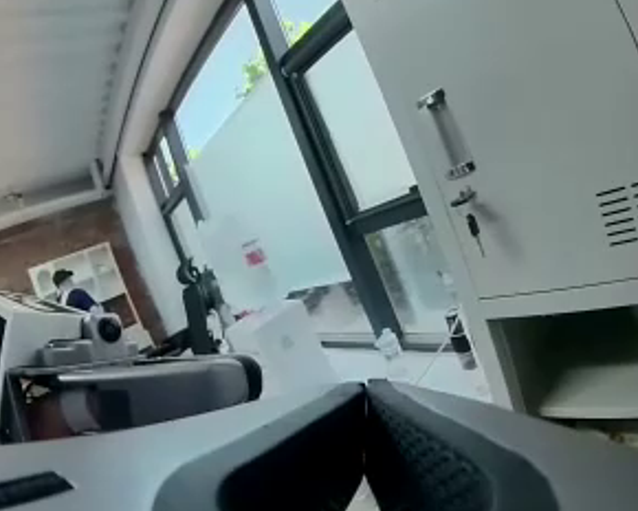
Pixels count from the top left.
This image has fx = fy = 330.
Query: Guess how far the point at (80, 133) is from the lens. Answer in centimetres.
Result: approximately 292.6 centimetres
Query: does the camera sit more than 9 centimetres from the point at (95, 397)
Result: yes
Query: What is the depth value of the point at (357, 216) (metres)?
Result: approximately 1.491 metres
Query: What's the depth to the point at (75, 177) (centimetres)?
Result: approximately 359.3 centimetres
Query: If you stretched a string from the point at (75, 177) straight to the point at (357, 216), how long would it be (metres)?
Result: approximately 3.858 metres
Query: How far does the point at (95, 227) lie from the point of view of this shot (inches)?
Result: approximately 146.2 inches
